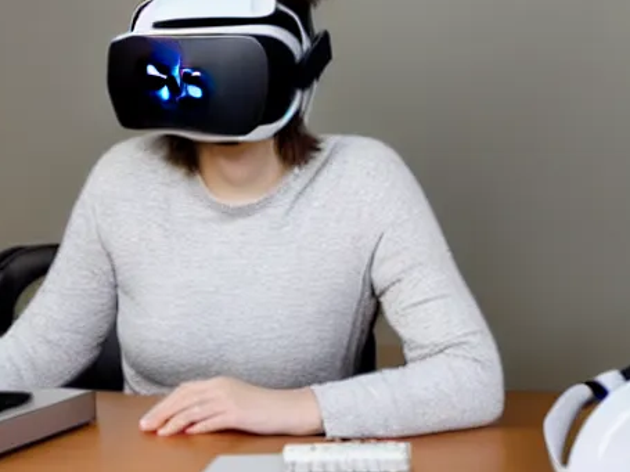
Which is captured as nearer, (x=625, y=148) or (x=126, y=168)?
(x=126, y=168)

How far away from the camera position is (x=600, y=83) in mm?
2196

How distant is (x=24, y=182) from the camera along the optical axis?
2.53 meters

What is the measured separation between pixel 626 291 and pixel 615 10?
1.78 ft

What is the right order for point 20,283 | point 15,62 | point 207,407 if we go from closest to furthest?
point 207,407 → point 20,283 → point 15,62

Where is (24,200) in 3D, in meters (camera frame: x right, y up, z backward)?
(-0.63, 0.08, -2.53)

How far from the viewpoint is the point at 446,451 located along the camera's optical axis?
1023 mm

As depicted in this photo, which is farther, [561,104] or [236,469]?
[561,104]

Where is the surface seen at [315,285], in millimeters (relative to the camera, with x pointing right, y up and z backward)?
(0, -63, -1462)

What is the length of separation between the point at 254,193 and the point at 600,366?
100 cm

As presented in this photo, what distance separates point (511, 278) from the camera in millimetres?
2266

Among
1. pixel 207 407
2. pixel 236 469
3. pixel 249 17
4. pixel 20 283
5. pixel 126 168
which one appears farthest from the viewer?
pixel 20 283

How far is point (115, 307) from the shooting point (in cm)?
157

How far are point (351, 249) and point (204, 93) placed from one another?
12.3 inches

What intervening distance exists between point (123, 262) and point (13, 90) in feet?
3.73

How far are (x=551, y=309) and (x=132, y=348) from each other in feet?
3.34

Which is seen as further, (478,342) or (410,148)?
(410,148)

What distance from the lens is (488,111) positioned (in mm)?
2254

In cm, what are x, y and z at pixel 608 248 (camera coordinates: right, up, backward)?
(57, -2, -222)

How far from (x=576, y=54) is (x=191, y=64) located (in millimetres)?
1177

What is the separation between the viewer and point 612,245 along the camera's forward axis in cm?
221

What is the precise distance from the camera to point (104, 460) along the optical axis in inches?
39.3

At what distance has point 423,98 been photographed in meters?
2.29
